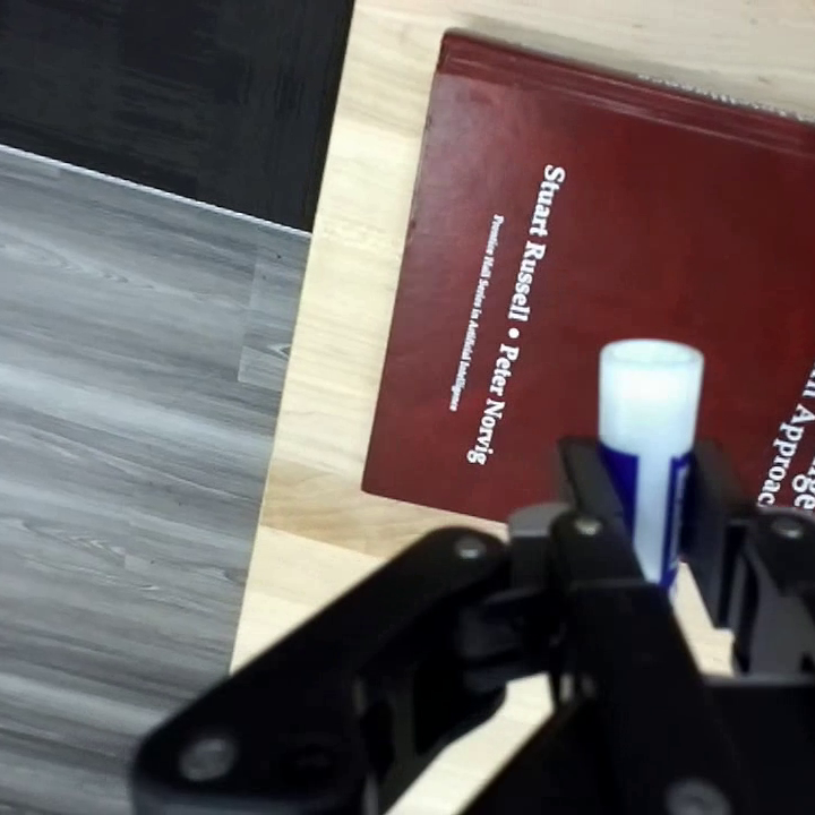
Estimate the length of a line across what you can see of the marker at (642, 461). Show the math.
Real size ≈ 1.7 cm
Edge pixels: (603, 457), (689, 466)
Size in pixels = √((689 - 603)² + (466 - 457)²) = 86 px
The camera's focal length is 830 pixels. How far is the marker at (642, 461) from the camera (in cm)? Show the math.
Depth = focal length · real size / size in pixels = 830 · 1.7 / 86 = 16.4 cm
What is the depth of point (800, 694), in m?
0.094
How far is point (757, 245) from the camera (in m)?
0.324
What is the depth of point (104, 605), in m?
1.570
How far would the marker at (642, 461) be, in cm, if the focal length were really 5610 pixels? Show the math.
Depth = focal length · real size / size in pixels = 5610 · 1.7 / 86 = 110.9 cm
